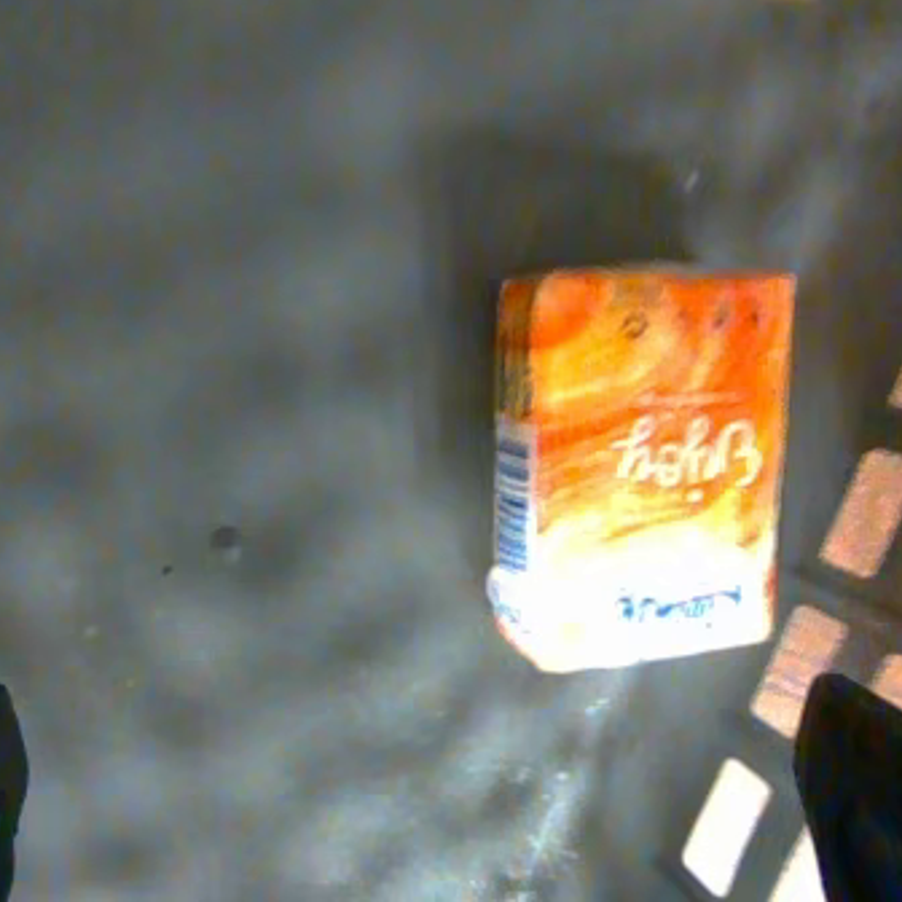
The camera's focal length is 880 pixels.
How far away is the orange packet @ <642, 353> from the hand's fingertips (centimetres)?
~9.1 cm.

